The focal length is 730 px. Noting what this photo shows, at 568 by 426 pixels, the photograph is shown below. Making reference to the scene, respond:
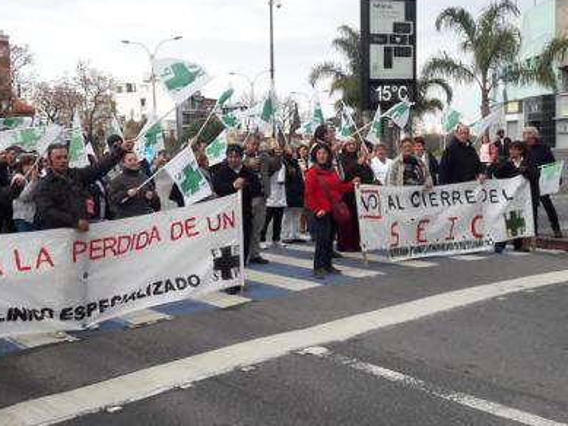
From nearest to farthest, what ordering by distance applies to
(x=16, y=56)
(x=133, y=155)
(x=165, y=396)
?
(x=165, y=396), (x=133, y=155), (x=16, y=56)

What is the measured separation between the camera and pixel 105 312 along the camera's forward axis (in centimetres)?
726

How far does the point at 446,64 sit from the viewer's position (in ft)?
99.3

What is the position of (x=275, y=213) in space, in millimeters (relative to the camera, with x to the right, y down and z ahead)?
(-160, 12, 12852)

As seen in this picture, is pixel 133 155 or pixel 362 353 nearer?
pixel 362 353

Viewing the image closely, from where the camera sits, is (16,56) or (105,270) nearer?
(105,270)

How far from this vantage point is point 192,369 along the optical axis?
580 centimetres

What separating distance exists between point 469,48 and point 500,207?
19470 millimetres

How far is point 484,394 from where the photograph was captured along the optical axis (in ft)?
17.2

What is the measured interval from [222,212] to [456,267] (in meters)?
3.46

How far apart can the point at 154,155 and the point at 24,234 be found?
778 cm

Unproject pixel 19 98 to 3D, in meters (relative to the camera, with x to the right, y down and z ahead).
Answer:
(-19.41, -8.44, 51.98)

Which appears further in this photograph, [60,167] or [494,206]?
[494,206]

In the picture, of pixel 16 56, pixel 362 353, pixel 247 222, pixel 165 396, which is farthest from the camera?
pixel 16 56

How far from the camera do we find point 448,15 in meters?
29.0

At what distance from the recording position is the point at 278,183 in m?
12.4

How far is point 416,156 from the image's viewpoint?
11415 millimetres

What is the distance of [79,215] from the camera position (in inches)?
276

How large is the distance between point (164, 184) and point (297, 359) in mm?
25763

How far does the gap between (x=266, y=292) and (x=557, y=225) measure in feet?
19.1

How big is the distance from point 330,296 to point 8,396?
4.03 m

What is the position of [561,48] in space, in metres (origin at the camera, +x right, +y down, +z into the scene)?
(9.48, -5.66, 26.19)

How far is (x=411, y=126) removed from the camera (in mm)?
31319
